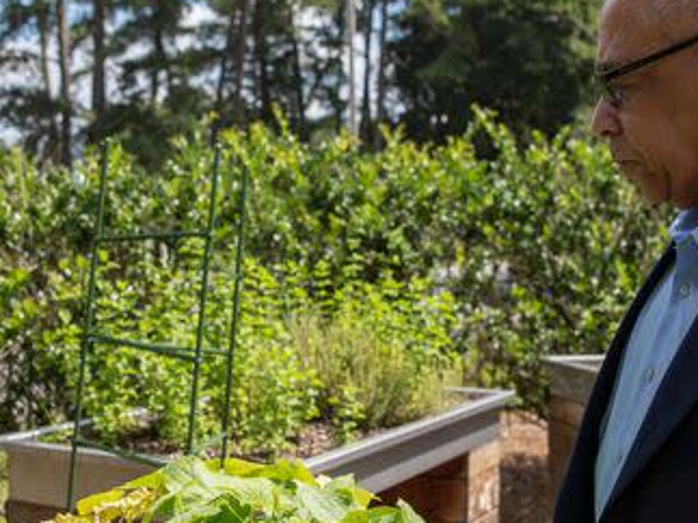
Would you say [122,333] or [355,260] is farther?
[355,260]

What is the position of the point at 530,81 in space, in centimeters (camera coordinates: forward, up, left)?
(3367, 582, -588)

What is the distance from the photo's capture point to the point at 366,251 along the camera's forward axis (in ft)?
19.3

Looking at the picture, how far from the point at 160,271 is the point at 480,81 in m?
30.3

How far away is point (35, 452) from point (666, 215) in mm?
4387

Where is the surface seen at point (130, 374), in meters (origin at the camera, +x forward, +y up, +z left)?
(3.76, -0.42, 0.80)

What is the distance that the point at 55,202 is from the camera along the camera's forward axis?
4.64 metres

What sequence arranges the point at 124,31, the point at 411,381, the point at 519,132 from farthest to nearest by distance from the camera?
1. the point at 519,132
2. the point at 124,31
3. the point at 411,381

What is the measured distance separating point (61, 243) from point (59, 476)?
1.64 meters

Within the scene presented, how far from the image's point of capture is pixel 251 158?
5929mm

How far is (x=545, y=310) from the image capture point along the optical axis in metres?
6.15

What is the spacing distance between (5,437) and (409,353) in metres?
1.83

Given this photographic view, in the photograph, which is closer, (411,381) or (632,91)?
(632,91)

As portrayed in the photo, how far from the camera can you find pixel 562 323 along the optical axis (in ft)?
20.3

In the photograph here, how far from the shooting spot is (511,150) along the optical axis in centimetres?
645

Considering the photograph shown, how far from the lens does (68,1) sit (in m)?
27.1

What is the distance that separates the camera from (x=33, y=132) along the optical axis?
2812 cm

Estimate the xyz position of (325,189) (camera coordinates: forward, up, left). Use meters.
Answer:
(6.04, 0.42, 0.14)

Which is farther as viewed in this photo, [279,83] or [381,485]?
[279,83]

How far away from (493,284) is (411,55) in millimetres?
30260

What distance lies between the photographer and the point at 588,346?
242 inches

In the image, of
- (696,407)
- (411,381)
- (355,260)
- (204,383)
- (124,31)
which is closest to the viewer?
(696,407)

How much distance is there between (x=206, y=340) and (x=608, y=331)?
124 inches
